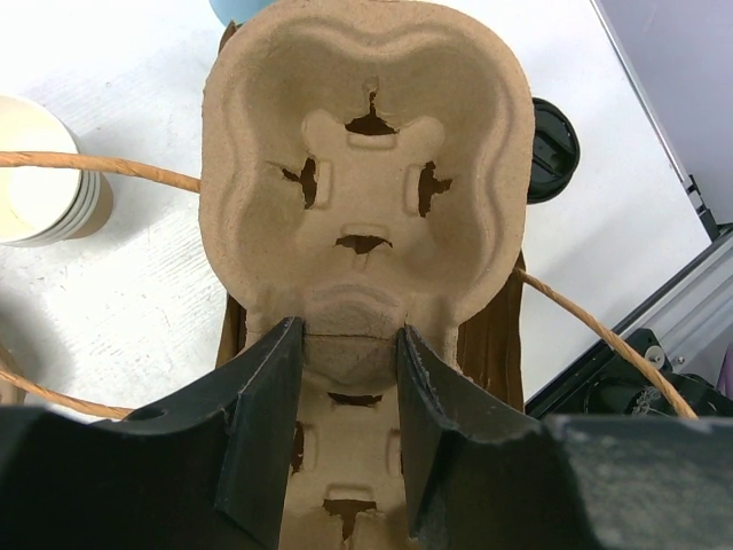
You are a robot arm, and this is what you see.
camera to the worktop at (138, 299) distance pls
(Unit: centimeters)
39.3 cm, roughly.
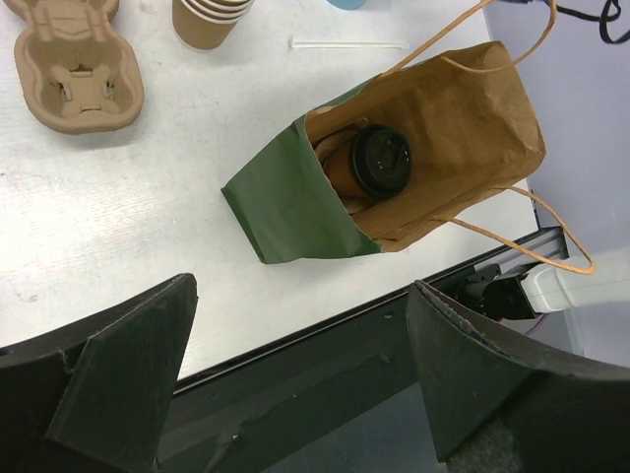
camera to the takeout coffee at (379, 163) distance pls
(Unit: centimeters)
44.0 cm, roughly.
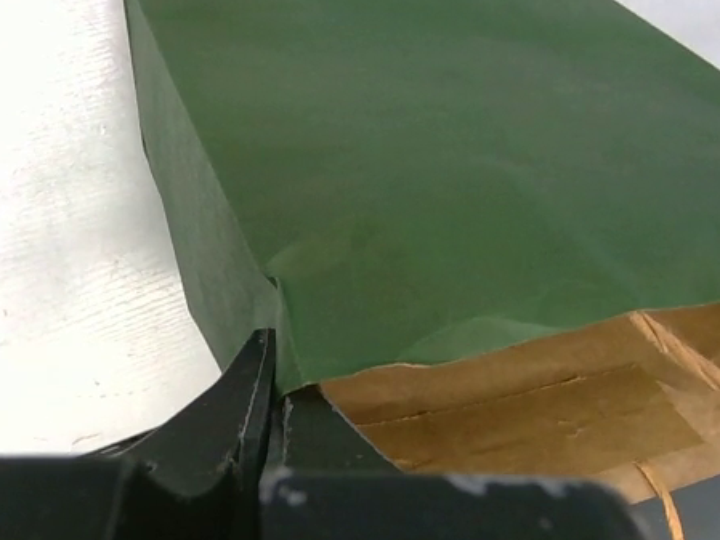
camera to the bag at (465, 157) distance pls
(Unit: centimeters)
18.8 cm, roughly.
